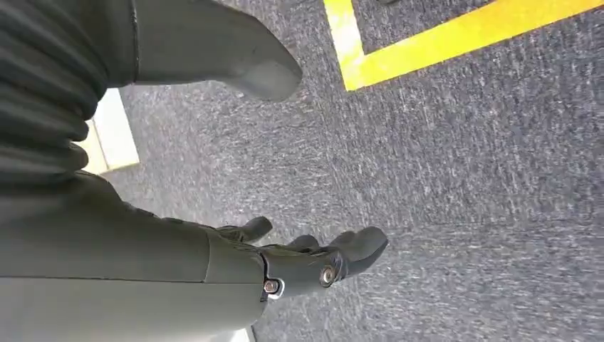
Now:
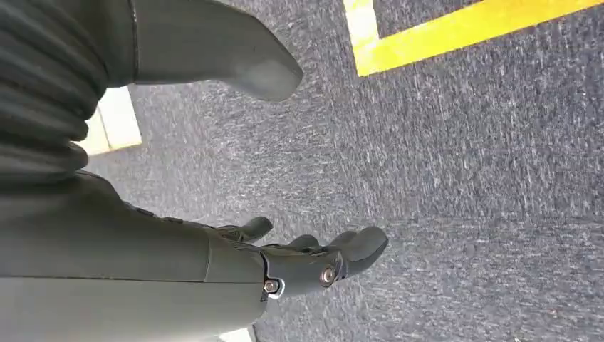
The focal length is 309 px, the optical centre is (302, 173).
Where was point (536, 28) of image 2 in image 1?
[510, 41]
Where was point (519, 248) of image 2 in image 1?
[510, 252]
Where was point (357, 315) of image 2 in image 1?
[358, 326]
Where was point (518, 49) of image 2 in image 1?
[495, 61]
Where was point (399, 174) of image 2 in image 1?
[390, 184]
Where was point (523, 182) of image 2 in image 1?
[510, 187]
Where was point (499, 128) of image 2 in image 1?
[483, 136]
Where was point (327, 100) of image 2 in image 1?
[318, 114]
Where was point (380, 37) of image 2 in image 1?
[365, 53]
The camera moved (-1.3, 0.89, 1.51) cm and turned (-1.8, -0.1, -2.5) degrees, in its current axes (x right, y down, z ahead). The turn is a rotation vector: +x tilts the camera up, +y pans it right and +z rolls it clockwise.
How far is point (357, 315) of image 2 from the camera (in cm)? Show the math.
Match in image 1: (358, 326)
Lens distortion: small
Without the rotation = (358, 326) rotated by (1.8, 0.1, 2.5) degrees = (351, 316)
Disparity in x = 351 − 357 = -6 px, too small to triangulate
Depth ≈ 80.4 cm
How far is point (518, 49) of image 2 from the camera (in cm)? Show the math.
Match in image 1: (495, 61)
Lens distortion: small
Without the rotation = (495, 61) rotated by (1.8, 0.1, 2.5) degrees = (503, 58)
Disparity in x = 503 − 518 = -15 px
Pixels from centre = 503 − 302 = 201 px
Depth = (focal length × move right − pixels from centre × move ahead) ÷ disparity = (309 × (-1.3) − 201 × 1.51) ÷ (-15) = (-401.7 − 303.51) ÷ (-15) = -705.21 ÷ (-15) = 47.0 cm
